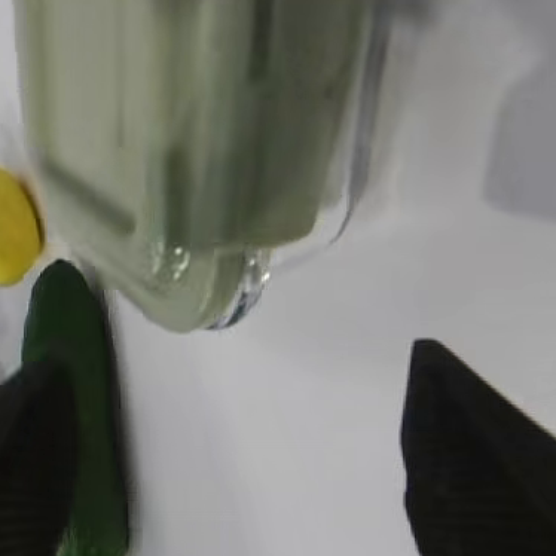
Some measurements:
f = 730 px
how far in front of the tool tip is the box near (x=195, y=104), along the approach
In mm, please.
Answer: Around 35 mm forward.
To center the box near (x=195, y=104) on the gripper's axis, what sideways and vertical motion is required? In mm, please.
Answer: Go 6 mm left and 40 mm up.
